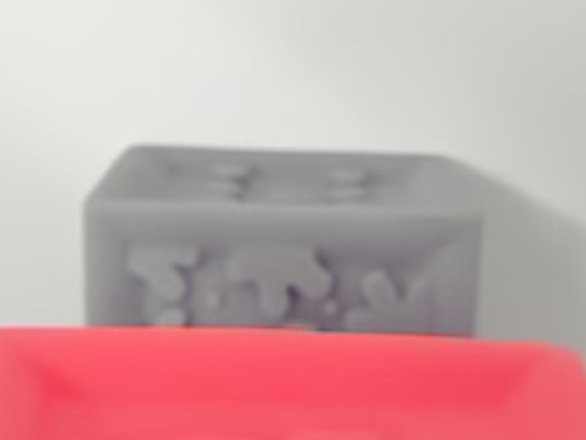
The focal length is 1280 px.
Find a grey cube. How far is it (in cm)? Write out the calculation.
Pixel: (329, 241)
Edges: (86, 234), (477, 244)
Apparent size = sqrt((477 - 86)^2 + (244 - 234)^2) = 391 px
Real size ≈ 5.4 cm
Depth = focal length * real size / apparent size = 1280 * 5.4 / 391 = 17.7 cm
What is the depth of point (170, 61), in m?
0.22
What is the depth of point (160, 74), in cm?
22.0
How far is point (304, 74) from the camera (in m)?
0.22
